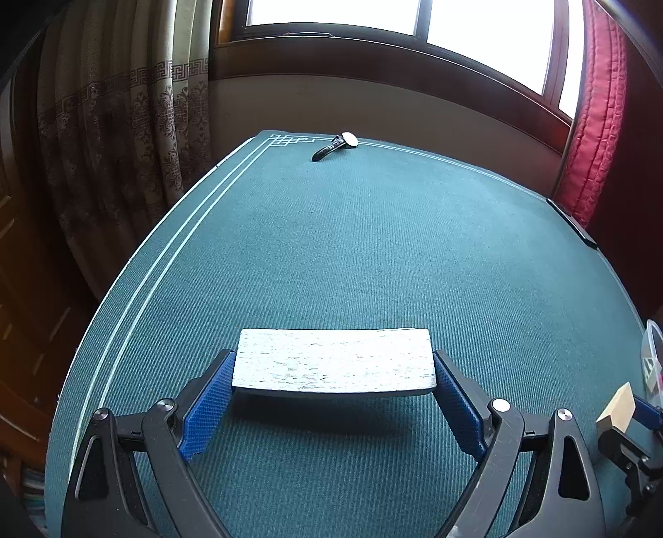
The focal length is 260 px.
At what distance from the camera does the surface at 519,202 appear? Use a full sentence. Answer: The camera sees the surface at 519,202 at a depth of 0.351 meters.
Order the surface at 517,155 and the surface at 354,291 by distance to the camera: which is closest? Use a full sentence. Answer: Checking the surface at 517,155 against the surface at 354,291, the one with less depth is the surface at 354,291.
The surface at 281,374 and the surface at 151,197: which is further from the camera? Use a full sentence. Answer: Of the surface at 281,374 and the surface at 151,197, the more distant from the viewpoint is the surface at 151,197.
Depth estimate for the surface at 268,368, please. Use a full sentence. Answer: The surface at 268,368 is at a depth of 0.106 meters.
